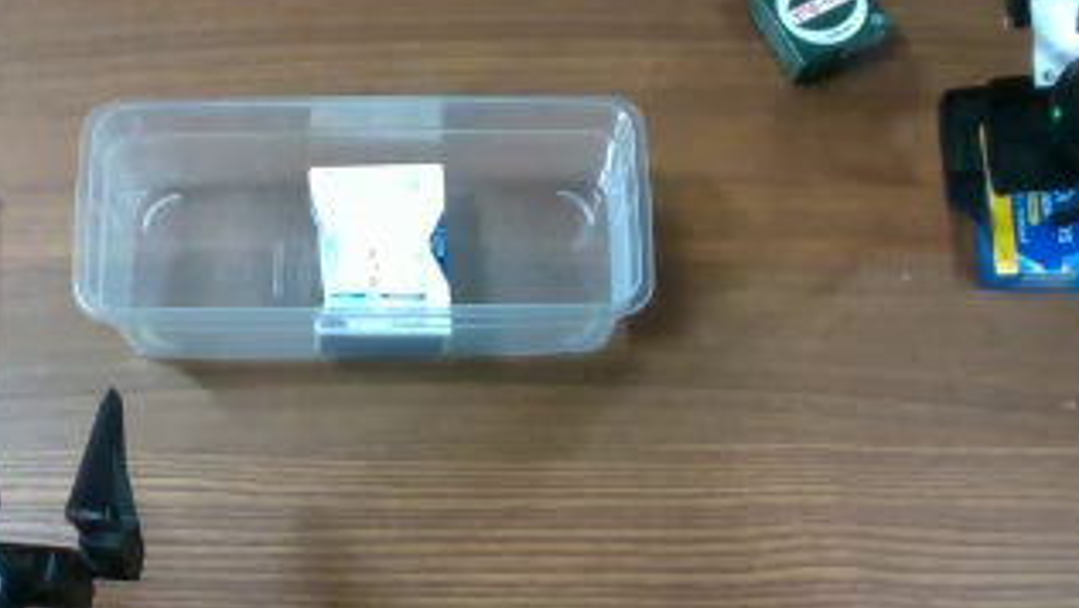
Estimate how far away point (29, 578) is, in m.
0.682
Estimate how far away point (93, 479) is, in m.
0.701
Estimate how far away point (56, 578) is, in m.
0.682
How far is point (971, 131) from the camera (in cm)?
87.2
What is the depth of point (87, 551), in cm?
70.7
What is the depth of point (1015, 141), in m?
0.848
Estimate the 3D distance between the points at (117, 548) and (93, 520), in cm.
2.4
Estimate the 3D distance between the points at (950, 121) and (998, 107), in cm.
2.9
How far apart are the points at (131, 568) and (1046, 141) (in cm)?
52.6
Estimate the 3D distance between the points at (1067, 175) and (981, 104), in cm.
6.4
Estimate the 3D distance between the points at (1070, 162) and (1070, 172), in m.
0.013
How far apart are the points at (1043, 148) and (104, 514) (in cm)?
53.1
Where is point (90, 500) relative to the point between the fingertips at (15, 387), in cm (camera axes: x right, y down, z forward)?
4.8, 4.9, -5.8
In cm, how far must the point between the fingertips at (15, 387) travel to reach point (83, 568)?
9.5
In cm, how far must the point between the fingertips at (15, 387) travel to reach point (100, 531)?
9.8
